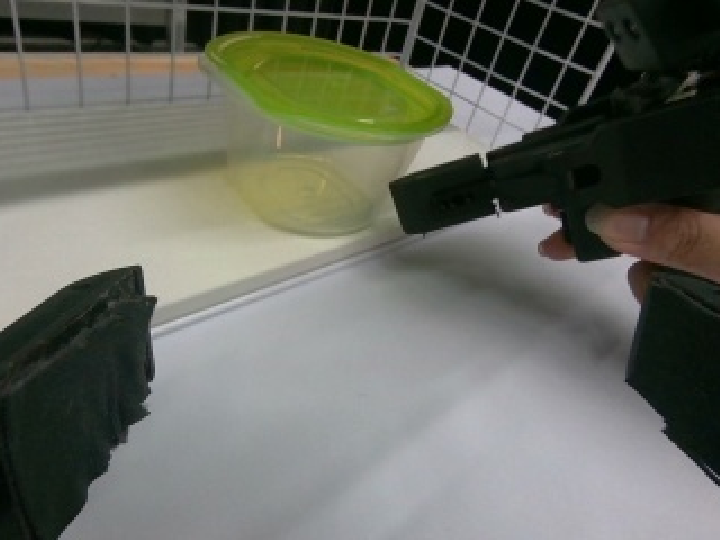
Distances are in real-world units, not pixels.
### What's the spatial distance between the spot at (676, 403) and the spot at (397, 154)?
about 15.1 cm

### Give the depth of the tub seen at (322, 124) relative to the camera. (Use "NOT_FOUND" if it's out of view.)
about 18.3 cm

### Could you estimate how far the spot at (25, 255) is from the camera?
about 17.0 cm

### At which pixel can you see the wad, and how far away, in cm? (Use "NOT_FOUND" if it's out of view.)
NOT_FOUND

